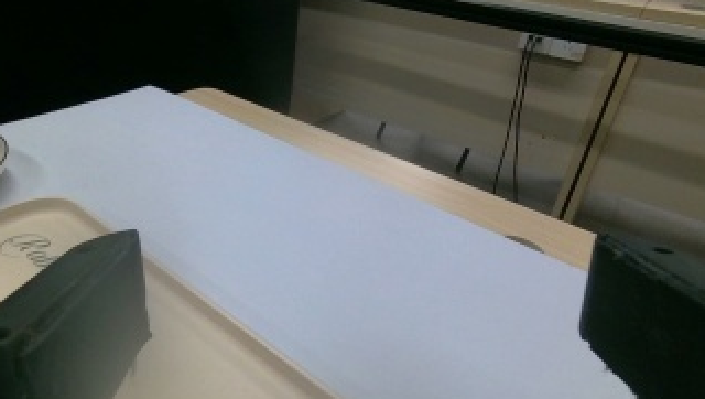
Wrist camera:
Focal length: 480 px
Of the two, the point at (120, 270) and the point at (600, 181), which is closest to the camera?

point at (120, 270)

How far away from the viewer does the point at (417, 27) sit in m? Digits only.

1.598

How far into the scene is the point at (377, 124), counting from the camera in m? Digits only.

1.913

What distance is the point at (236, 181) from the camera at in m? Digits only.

0.472

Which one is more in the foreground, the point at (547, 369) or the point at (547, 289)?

point at (547, 369)

